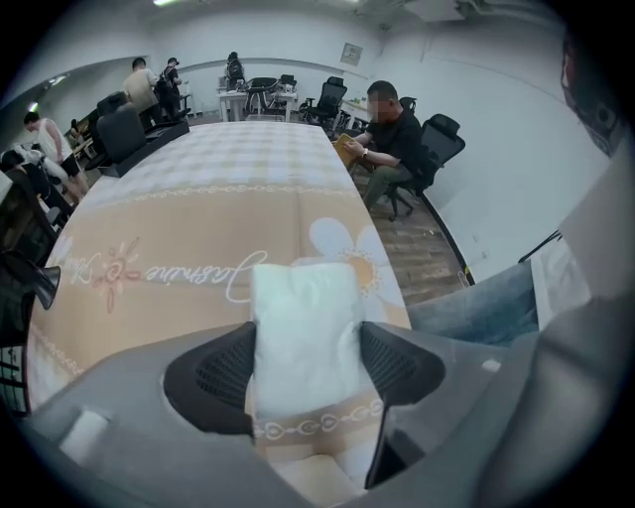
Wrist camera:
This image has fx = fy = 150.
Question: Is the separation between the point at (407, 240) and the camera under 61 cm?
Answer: No

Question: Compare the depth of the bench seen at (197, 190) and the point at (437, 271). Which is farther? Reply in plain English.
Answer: It would be the point at (437, 271).

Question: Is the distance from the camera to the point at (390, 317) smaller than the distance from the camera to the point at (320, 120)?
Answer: Yes

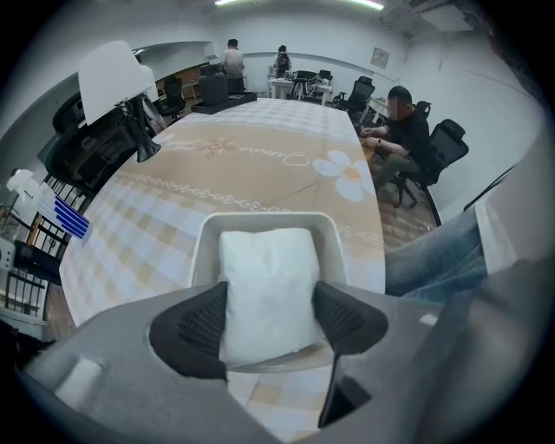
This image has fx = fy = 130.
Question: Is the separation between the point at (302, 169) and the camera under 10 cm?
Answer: No

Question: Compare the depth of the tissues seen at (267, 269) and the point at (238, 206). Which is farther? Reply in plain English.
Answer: It would be the point at (238, 206).

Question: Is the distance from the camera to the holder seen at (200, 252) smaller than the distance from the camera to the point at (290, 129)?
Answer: Yes

